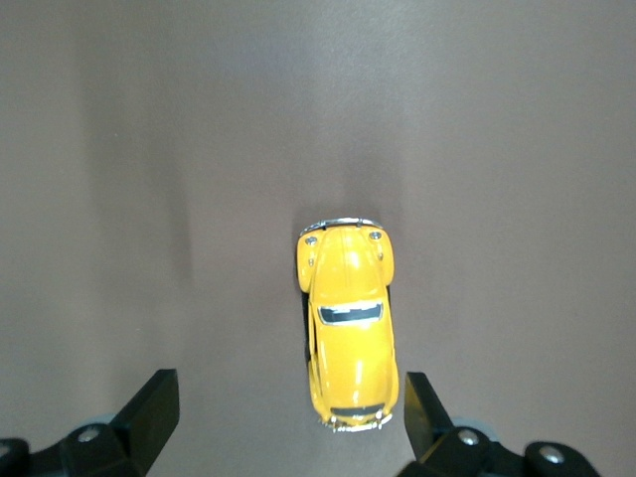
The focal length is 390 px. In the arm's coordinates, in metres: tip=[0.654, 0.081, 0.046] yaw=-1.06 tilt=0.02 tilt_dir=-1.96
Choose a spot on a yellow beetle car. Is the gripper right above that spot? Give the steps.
Yellow beetle car: at (348, 329)
Where the gripper would land: (298, 337)
Error right in the image ≈ 0.025 m
Error up in the image ≈ 0.017 m
Image right, in the arm's axes = (cos(yaw), sin(yaw)) = (cos(-1.06), sin(-1.06)) = (0.489, -0.872)
Image up, in the arm's axes = (-sin(yaw), cos(yaw)) = (0.872, 0.489)
Move = error right × image right + error up × image up = 0.025 × (0.489, -0.872) + 0.017 × (0.872, 0.489) = (0.027, -0.013) m
New position = tip + move = (0.654, 0.081) + (0.027, -0.013) = (0.681, 0.068) m
Length of the move = √(0.027² + (-0.013)²) = 0.030 m
Lined up (within 0.02 m)? 0.030 ≥ 0.02, so no
